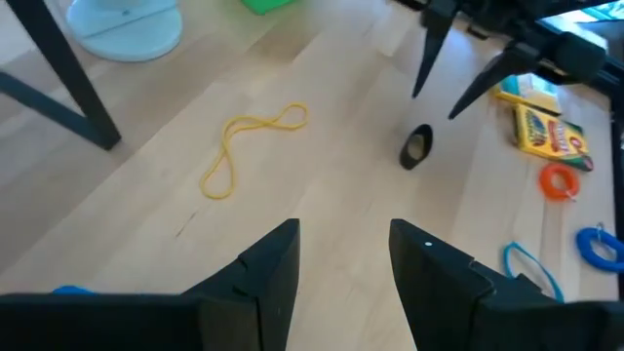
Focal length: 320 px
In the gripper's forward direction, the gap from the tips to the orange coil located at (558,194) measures 23 cm.
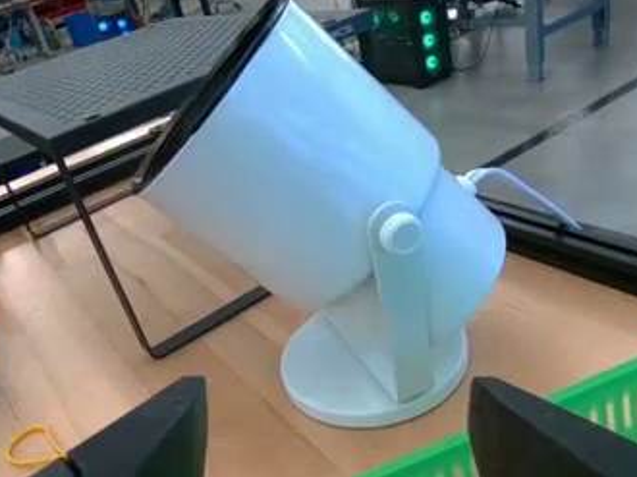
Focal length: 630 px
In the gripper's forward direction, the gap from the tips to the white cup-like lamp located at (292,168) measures 14 cm.
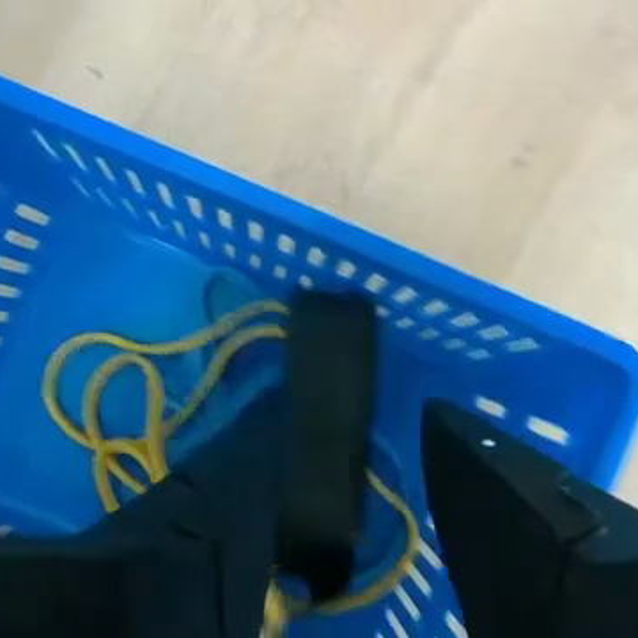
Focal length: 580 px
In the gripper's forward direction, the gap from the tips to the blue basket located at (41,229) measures 6 cm.
